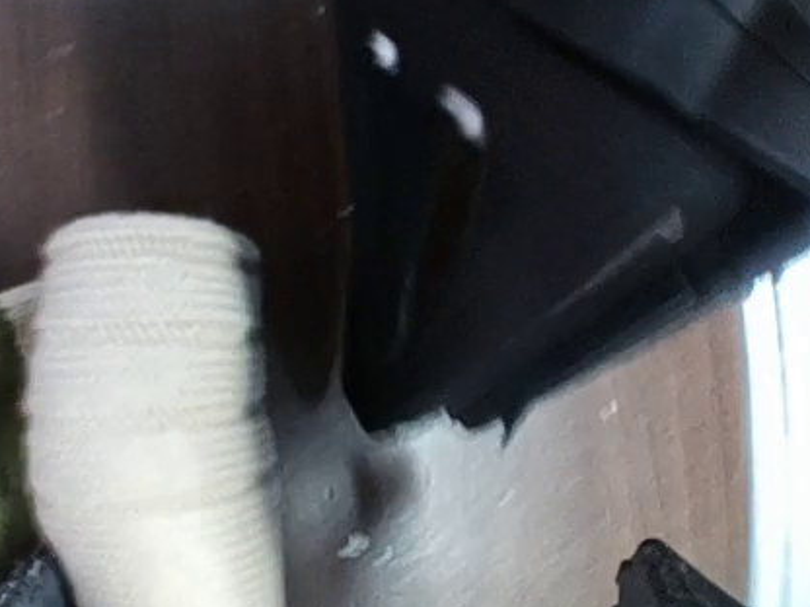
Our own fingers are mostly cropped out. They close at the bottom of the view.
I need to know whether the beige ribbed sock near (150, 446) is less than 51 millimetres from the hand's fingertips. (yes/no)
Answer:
Yes.
